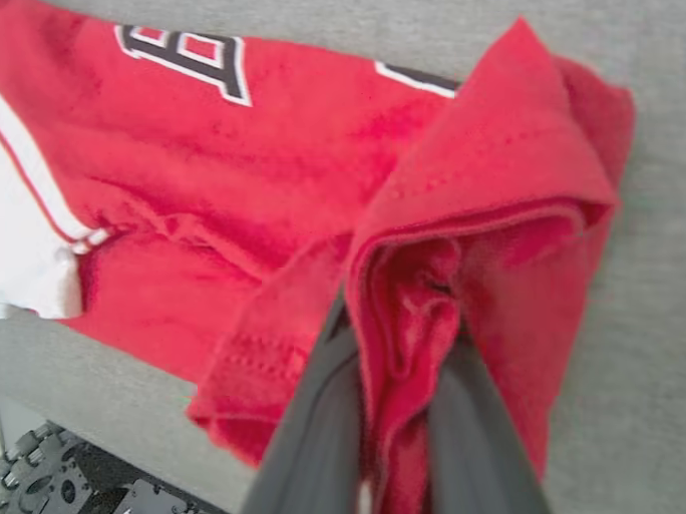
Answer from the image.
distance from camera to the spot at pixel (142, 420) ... 9.3 inches
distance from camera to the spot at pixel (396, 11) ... 6.7 inches
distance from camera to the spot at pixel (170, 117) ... 8.2 inches
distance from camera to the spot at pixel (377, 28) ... 6.8 inches
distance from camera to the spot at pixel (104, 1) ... 9.4 inches
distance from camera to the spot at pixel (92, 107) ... 9.2 inches
